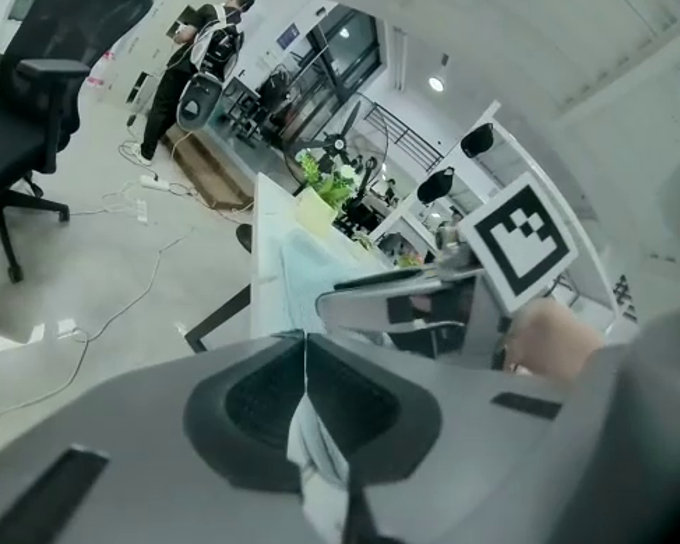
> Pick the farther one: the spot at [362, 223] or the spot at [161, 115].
Of the spot at [362, 223] and the spot at [161, 115], the one with the larger depth is the spot at [362, 223].
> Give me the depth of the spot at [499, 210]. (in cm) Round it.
In camera coordinates, the spot at [499, 210] has a depth of 12 cm.
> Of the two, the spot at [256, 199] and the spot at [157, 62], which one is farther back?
Of the spot at [256, 199] and the spot at [157, 62], the one sitting further away is the spot at [157, 62].
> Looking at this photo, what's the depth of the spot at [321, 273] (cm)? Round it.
From the viewpoint of this photo, the spot at [321, 273] is 34 cm away.
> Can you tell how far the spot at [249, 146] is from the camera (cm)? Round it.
The estimated depth of the spot at [249, 146] from the camera is 282 cm.
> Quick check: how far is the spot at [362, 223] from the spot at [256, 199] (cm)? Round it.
The distance of the spot at [362, 223] from the spot at [256, 199] is about 255 cm.
